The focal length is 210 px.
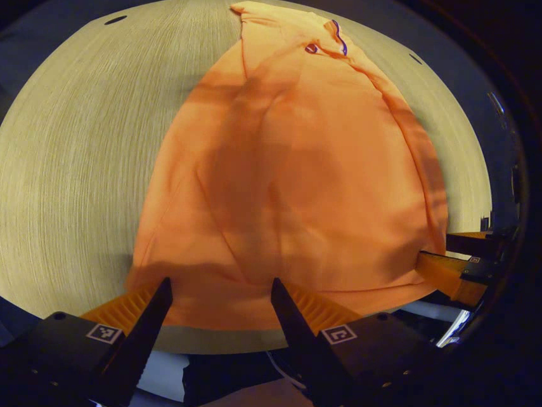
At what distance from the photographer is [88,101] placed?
0.401 feet

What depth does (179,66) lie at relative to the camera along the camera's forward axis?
0.501 feet

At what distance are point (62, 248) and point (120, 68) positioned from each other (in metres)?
0.23

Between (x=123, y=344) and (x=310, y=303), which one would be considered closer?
(x=123, y=344)

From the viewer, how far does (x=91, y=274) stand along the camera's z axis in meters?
0.12

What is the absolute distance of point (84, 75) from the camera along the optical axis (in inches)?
4.69

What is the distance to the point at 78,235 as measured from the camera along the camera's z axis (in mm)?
114

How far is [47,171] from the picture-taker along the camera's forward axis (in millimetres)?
105

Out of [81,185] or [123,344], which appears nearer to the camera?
[123,344]

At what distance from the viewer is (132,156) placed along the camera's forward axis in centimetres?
13.4

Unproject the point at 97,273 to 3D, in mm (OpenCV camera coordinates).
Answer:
(-144, 72, 117)

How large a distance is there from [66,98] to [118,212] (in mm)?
192

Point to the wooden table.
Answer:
(68,159)

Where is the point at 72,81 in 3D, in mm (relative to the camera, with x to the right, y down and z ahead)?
(-234, -185, 113)

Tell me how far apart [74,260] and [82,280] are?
0.074 ft

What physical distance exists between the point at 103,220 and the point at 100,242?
2.2cm

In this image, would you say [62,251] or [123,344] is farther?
[62,251]

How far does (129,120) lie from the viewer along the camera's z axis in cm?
13.5
